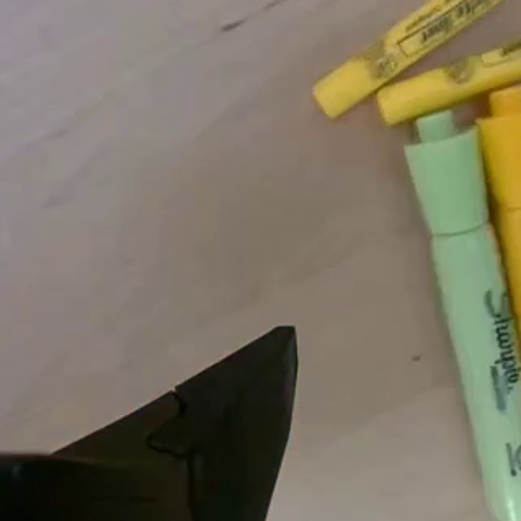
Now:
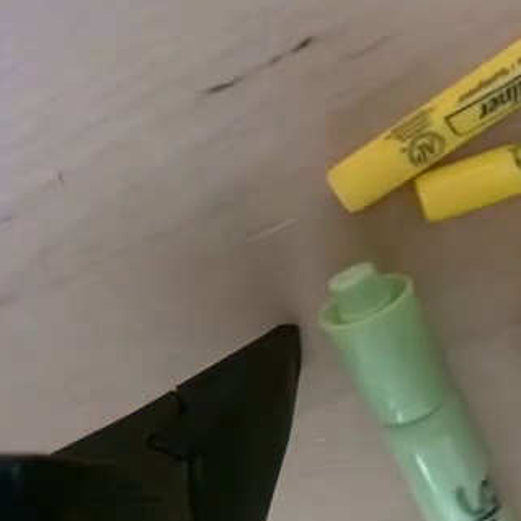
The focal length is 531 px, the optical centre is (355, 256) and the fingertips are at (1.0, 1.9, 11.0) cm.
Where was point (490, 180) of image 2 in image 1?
[431, 90]
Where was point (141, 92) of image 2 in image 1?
[171, 31]
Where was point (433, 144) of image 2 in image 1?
[389, 63]
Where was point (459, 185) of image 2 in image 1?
[409, 94]
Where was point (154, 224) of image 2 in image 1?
[180, 131]
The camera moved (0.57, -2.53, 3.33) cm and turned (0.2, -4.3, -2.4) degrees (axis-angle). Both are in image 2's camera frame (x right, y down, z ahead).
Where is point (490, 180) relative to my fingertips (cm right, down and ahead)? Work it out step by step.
Same point in image 1: (431, 90)
Lens distortion: small
Corrected for the turn = (431, 90) rotated by (-0.2, 4.3, 2.4) degrees = (479, 94)
Disparity in y = 94 - 180 = -86 px
Pixels from centre = 94 - 256 = -162 px
Depth = (focal length * move down - pixels from centre * move ahead) / disparity = (531 * (-2.53) - (-162) * 3.33) / (-86) = (-1343.43 - (-539.46)) / (-86) = -803.97 / (-86) = 9.3 cm
Right of the camera = (x - centre x) * depth / focal length = (490 - 355) * 9.3 / 531 = 2.4 cm
Down from the camera = (y - centre y) * depth / focal length = (180 - 256) * 9.3 / 531 = -1.3 cm
From the fingertips = (right, down, depth) - fingertips = (2.4, -1.3, 9.3) - (1.0, 1.9, 11.0) = (1.4, -3.2, -1.7) cm
Would the fingertips close on that exact spot? no
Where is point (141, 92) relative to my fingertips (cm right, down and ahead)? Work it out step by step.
Same point in image 1: (171, 31)
Lens distortion: small
Corrected for the turn = (171, 31) rotated by (-0.2, 4.3, 2.4) degrees = (224, 32)
Disparity in x = 224 - 141 = 83 px
Pixels from centre = 224 - 355 = -131 px
Depth = (focal length * move right - pixels from centre * move ahead) / disparity = (531 * 0.57 - (-131) * 3.33) / 83 = (302.67 - (-436.23)) / 83 = 738.9 / 83 = 8.9 cm
Right of the camera = (x - centre x) * depth / focal length = (141 - 355) * 8.9 / 531 = -3.6 cm
Down from the camera = (y - centre y) * depth / focal length = (92 - 256) * 8.9 / 531 = -2.7 cm
From the fingertips = (right, down, depth) - fingertips = (-3.6, -2.7, 8.9) - (1.0, 1.9, 11.0) = (-4.6, -4.6, -2.1) cm
Would the fingertips close on that exact spot? no
